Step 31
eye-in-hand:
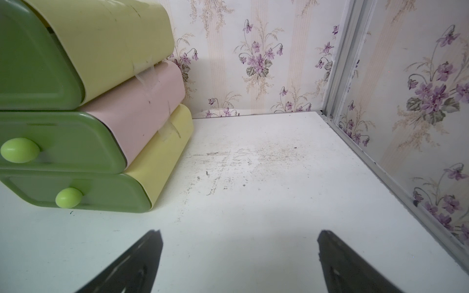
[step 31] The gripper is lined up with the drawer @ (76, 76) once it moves 131 millimetres to the left and 75 millimetres up.
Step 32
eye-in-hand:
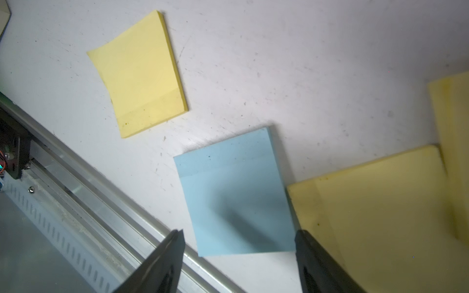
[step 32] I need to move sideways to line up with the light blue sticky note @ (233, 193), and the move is 2 millimetres to the left.
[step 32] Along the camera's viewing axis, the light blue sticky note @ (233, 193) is 117 millimetres out.
